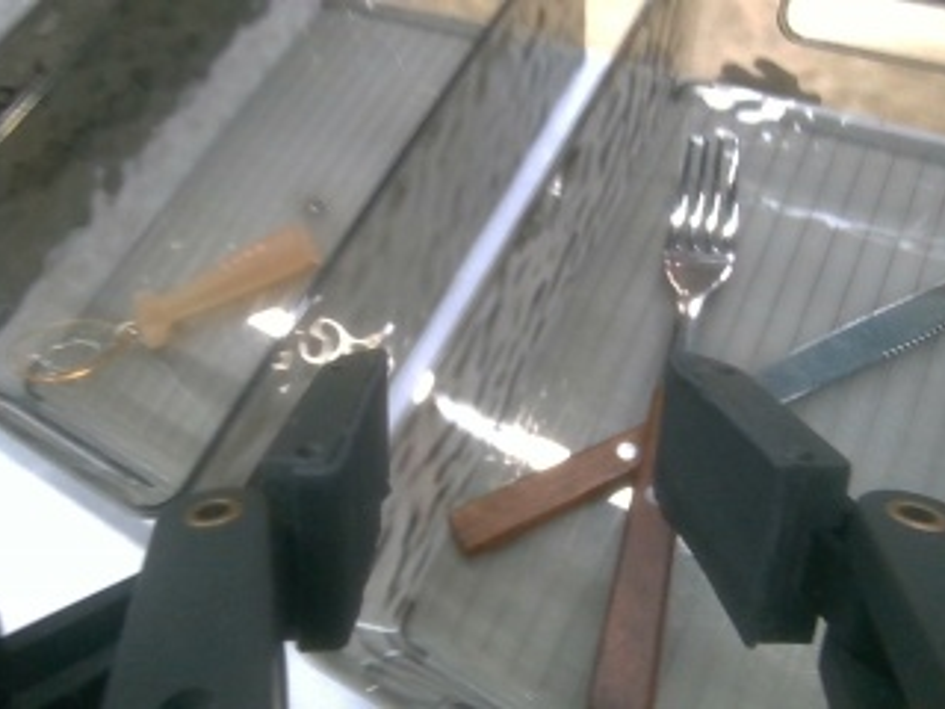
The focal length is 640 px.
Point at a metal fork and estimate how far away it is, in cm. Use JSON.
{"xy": [698, 249], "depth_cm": 24.5}
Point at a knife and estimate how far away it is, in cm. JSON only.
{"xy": [887, 332], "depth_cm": 21.7}
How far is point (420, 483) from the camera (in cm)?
17.6
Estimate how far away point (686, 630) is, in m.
0.19
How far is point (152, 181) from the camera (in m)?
0.29
